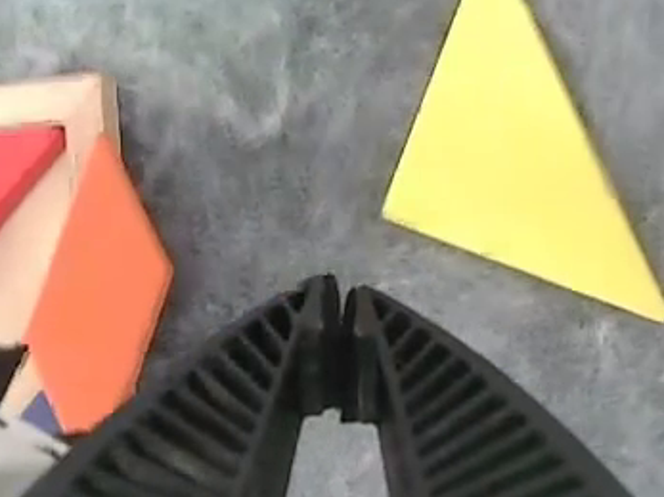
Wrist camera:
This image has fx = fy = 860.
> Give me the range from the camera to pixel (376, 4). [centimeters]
About 20.6 cm
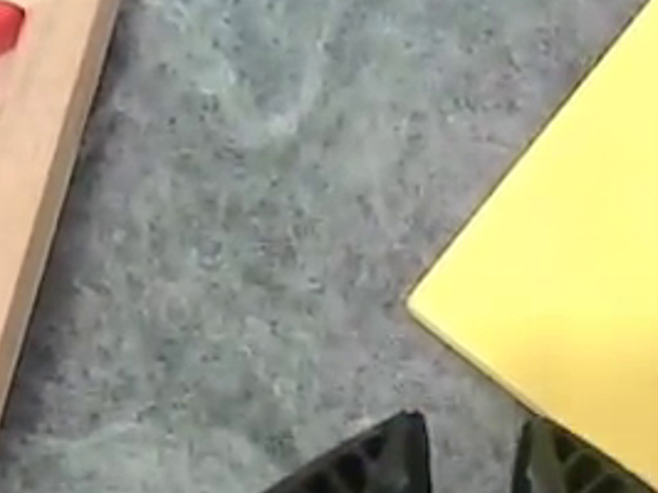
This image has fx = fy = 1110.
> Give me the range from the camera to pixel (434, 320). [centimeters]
About 16.5 cm
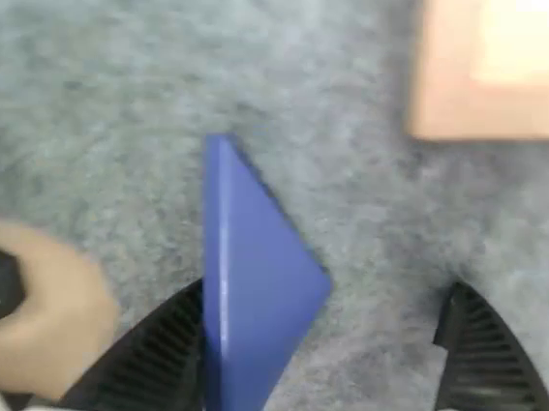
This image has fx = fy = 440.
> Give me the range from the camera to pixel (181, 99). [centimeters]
About 10.5 cm
